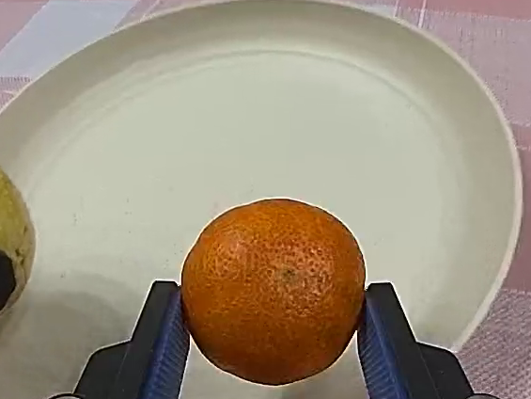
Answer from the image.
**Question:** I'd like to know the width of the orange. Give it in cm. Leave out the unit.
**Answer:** 3.7

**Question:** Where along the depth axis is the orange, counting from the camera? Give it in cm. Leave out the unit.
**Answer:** 11.0

